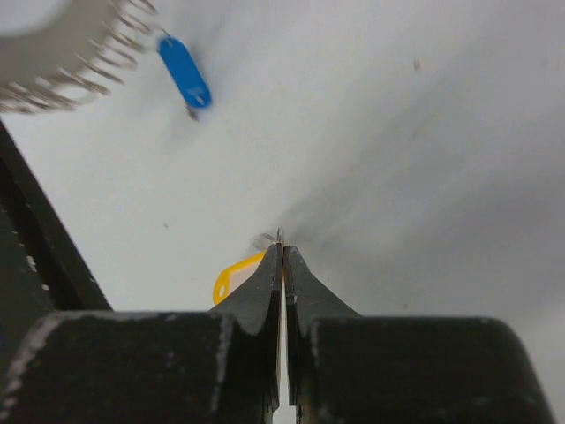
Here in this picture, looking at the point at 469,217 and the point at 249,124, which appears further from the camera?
the point at 249,124

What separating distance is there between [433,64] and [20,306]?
1.112ft

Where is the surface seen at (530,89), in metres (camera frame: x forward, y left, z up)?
(0.167, -0.119, 0.061)

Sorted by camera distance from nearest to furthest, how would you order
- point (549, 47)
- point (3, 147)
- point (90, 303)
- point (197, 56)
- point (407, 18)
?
point (549, 47), point (407, 18), point (197, 56), point (90, 303), point (3, 147)

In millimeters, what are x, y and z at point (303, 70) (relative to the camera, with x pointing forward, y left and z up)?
(209, -10, 87)

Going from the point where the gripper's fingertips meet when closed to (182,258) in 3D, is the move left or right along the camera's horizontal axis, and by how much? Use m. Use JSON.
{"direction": "left", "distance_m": 0.067}

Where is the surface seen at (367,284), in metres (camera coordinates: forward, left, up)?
(0.184, -0.043, -0.038)

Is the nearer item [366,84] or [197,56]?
[366,84]

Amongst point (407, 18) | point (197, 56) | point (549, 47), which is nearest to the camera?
point (549, 47)

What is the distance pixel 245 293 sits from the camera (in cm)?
9.2

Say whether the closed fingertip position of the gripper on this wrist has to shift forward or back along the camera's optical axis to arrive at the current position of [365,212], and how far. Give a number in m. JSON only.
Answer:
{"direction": "forward", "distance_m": 0.039}

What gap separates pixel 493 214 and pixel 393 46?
0.345 feet

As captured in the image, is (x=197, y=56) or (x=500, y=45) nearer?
(x=500, y=45)

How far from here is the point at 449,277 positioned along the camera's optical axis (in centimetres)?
17.1

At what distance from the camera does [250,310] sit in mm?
81

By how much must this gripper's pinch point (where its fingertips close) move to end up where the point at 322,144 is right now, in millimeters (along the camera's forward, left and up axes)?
(51, -22, 57)

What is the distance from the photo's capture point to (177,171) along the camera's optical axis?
23.3 cm

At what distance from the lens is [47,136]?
0.282 meters

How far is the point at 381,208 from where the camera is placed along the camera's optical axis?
0.185 meters

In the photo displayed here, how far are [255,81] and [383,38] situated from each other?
80 millimetres

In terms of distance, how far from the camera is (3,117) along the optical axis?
1.004 feet

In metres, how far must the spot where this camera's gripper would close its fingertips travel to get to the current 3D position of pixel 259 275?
0.043

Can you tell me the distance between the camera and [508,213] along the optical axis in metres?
0.165

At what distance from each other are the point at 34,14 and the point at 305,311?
14.67 inches

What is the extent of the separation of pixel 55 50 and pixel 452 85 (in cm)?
19.7

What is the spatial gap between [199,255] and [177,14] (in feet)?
0.570

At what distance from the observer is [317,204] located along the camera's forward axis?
0.198 metres
